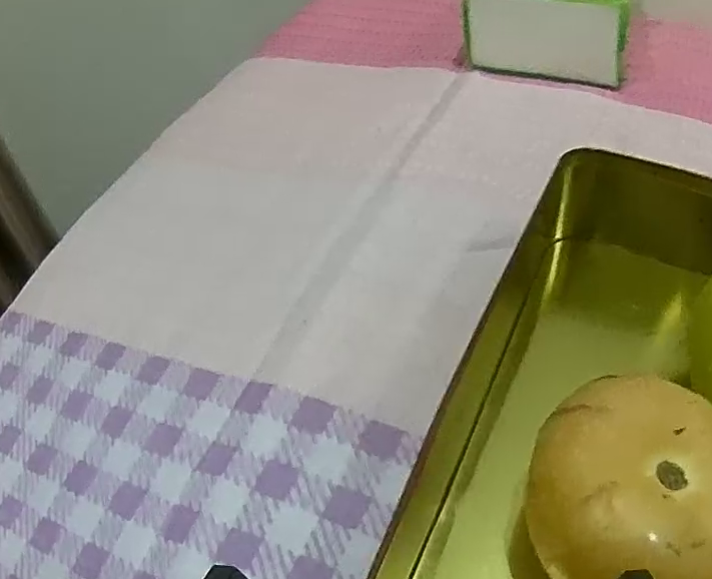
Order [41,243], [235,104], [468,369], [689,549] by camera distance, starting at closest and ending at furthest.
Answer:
[689,549]
[468,369]
[235,104]
[41,243]

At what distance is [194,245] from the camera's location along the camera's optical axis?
0.945 feet

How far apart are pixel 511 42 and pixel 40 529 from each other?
0.353 meters

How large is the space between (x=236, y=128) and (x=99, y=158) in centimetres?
57.6

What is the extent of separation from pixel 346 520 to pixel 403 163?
0.186m

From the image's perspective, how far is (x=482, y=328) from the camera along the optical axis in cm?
16.4

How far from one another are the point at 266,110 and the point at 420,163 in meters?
0.118

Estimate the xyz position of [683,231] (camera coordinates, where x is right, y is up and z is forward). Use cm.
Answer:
(12.8, 2.8, 22.0)

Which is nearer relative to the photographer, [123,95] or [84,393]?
[84,393]

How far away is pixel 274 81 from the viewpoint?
397 mm

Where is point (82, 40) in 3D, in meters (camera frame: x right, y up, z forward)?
(-0.344, 0.325, 0.677)

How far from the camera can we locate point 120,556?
18.6 centimetres

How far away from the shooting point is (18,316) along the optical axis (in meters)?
0.281

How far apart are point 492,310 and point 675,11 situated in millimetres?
380

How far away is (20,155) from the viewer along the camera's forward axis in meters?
0.915

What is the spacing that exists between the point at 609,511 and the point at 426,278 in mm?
139

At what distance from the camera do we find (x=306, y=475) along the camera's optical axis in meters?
0.194

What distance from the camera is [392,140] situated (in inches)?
12.70

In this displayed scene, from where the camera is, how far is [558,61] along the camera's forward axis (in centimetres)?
34.5

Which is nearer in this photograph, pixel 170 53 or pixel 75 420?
pixel 75 420

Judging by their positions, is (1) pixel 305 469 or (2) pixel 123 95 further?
(2) pixel 123 95

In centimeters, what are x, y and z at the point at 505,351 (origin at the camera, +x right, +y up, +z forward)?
(5.2, -2.1, 20.8)

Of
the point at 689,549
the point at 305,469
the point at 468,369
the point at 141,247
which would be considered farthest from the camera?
the point at 141,247
